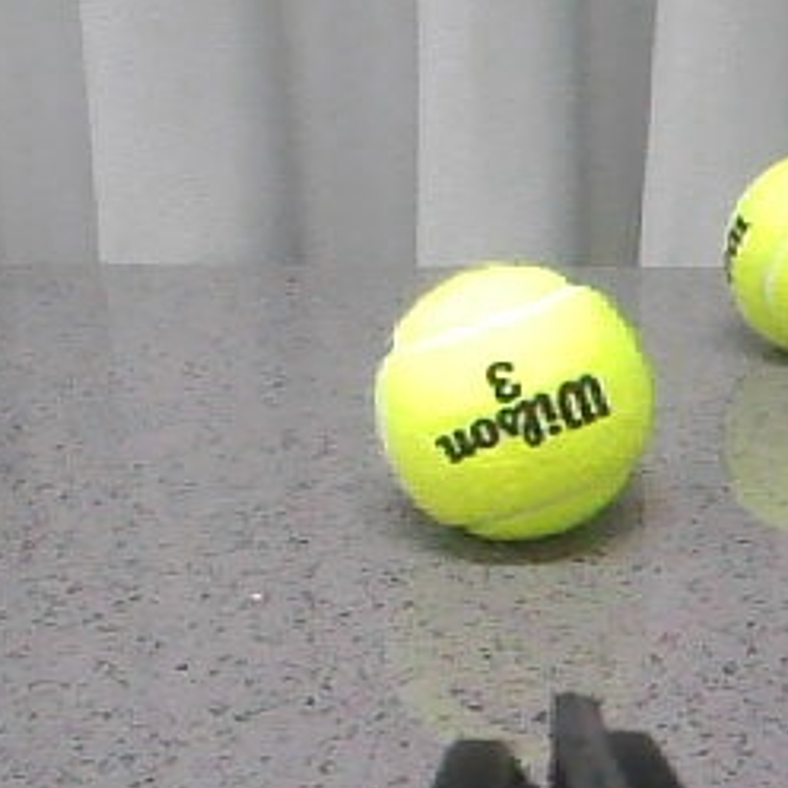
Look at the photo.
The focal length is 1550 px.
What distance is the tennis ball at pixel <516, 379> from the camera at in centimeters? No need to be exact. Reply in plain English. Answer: 37 cm, roughly.
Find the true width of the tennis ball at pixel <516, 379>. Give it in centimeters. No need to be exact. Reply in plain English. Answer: Around 7 cm across.
